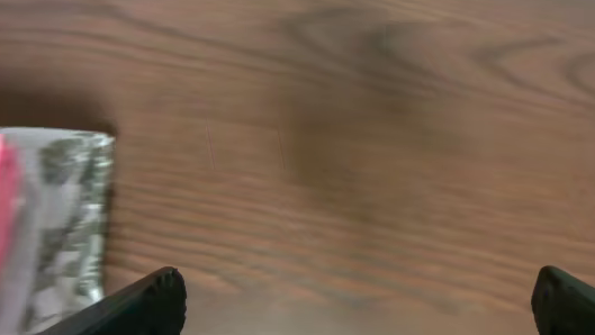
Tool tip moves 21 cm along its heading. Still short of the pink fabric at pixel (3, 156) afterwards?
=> No
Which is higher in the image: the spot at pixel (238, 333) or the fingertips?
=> The fingertips
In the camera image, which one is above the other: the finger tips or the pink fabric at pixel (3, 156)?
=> The pink fabric at pixel (3, 156)
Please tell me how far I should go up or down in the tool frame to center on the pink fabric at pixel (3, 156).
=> 2.5 cm down
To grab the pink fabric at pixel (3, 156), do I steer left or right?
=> Left
